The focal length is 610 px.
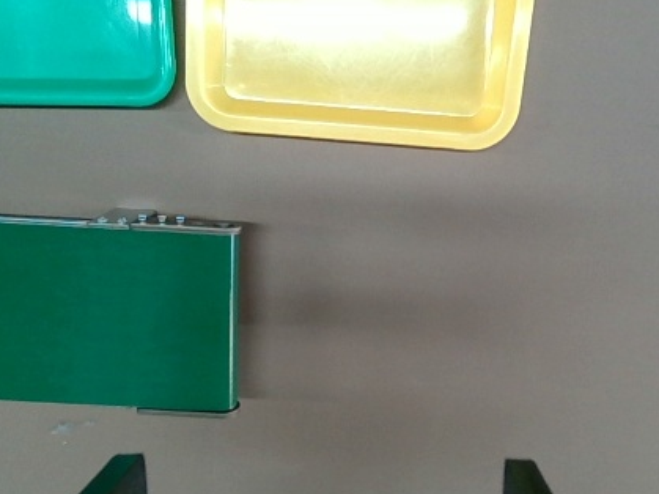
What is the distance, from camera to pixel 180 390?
1.648 ft

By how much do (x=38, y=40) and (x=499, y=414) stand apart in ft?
1.700

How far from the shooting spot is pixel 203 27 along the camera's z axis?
1.580 feet

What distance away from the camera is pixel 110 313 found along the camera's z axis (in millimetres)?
488

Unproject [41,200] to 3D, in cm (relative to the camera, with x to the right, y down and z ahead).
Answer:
(-24.8, -4.0, 54.2)

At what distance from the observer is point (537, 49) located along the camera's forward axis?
1.605ft

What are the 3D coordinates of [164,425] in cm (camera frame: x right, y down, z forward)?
(-15.7, 17.0, 58.9)

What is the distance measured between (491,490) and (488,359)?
14.1 cm

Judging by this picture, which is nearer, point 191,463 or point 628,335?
point 628,335

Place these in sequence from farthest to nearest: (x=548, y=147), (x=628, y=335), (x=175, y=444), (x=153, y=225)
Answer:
(x=175, y=444), (x=628, y=335), (x=548, y=147), (x=153, y=225)

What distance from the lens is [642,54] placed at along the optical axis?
1.592ft

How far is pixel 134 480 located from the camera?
145 mm

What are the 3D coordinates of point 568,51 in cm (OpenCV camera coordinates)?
(19.7, -16.1, 48.8)

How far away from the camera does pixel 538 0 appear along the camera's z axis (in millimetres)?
480

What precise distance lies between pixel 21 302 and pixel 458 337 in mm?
366

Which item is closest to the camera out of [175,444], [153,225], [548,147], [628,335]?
[153,225]

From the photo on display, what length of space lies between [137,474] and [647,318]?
0.517 meters

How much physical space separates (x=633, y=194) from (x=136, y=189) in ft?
1.413

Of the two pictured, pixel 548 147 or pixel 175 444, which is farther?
pixel 175 444

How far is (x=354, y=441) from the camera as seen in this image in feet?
1.912

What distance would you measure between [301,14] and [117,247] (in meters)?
0.234

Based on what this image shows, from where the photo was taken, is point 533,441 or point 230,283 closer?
point 230,283

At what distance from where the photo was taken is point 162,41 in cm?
48.9
